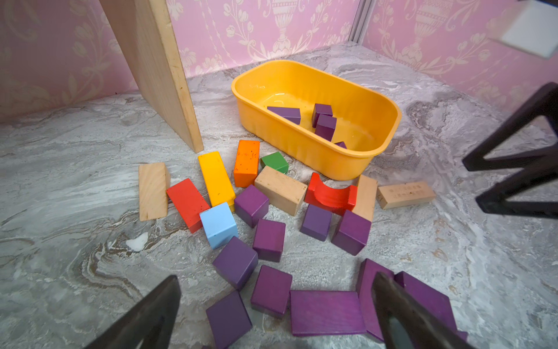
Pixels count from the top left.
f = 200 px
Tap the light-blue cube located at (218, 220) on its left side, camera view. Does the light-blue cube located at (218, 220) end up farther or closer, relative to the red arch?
Closer.
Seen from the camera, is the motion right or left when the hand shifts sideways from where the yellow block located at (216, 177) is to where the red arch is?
Right.
